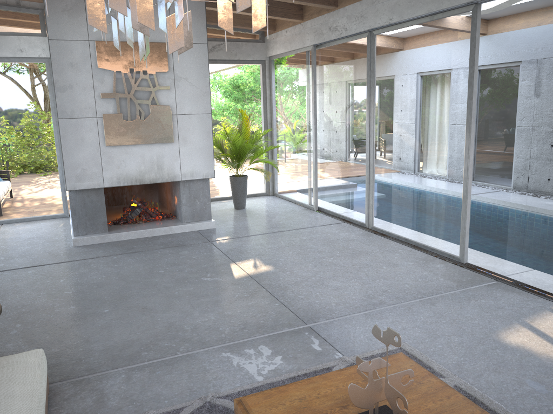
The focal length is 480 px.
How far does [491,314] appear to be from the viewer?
406 centimetres

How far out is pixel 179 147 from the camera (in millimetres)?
6844

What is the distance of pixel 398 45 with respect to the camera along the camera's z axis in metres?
5.94

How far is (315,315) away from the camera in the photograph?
414 centimetres

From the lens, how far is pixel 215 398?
9.77 ft

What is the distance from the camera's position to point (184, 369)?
3338 millimetres

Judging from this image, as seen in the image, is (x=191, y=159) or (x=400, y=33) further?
(x=191, y=159)

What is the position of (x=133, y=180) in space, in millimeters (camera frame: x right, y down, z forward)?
(-1995, -372, 6663)

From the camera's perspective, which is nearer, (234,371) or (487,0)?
(234,371)

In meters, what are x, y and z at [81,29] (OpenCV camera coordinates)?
(-2.47, -2.25, 6.08)

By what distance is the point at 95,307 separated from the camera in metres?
4.45

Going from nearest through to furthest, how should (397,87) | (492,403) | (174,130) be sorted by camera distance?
1. (492,403)
2. (397,87)
3. (174,130)

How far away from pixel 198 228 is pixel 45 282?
2457mm

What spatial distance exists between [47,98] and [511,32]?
853cm

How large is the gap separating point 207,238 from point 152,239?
0.79 meters

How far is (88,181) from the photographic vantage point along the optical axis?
6.43 m

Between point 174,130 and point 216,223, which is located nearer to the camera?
point 174,130

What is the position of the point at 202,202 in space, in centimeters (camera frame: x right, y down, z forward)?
(-113, -7, 726)

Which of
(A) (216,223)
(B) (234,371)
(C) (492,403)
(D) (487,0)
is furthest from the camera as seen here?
(A) (216,223)

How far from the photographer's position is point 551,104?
859 cm

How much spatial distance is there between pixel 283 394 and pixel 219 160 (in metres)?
6.55

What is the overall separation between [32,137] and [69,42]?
2575 millimetres

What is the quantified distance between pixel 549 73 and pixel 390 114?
4266 millimetres
